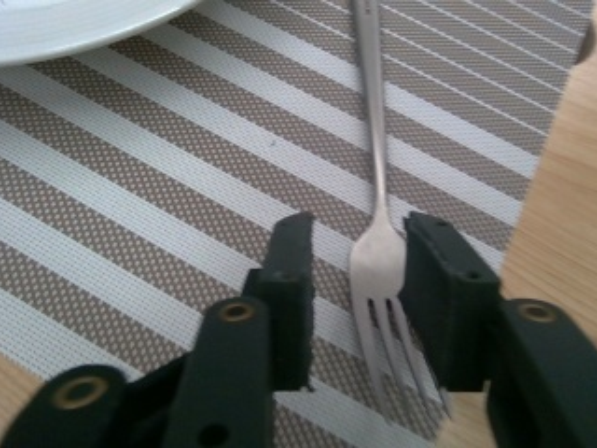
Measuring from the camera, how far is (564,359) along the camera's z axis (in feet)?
0.189

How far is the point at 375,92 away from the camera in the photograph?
16.0 cm

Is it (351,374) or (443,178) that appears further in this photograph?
(443,178)

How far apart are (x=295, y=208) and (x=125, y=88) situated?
0.261 ft

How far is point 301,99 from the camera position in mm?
158

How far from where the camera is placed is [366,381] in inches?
4.88

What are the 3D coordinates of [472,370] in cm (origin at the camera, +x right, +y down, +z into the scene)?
(3.4, 2.9, 7.7)

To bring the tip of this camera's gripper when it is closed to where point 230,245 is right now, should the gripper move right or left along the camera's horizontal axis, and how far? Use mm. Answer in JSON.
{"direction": "left", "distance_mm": 38}

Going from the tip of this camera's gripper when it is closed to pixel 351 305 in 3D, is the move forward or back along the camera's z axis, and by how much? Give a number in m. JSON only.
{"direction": "forward", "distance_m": 0.020}

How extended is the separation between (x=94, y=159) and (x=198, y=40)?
0.209 ft

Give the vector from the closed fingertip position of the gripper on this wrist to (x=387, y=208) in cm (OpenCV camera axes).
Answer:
(1.6, -1.2, 3.1)

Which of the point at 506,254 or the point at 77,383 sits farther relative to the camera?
the point at 506,254

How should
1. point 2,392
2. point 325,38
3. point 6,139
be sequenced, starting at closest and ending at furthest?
point 2,392, point 6,139, point 325,38

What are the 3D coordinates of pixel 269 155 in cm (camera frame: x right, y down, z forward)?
(-1.0, -2.5, 14.9)

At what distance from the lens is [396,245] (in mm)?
138

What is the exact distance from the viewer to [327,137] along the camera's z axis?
15.3 cm

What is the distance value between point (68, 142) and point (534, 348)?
0.154 m

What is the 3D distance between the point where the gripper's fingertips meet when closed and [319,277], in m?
0.027

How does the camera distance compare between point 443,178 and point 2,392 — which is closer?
point 2,392

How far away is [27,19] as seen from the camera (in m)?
0.126

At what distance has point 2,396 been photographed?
0.120m

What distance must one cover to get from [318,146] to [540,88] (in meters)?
0.101

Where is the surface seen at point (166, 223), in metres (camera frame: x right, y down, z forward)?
(-0.044, 0.000, 0.139)

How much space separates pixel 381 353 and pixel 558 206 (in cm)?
8.9

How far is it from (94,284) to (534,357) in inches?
4.83

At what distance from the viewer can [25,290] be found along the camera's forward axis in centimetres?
12.9

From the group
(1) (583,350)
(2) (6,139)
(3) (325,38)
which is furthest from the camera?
(3) (325,38)
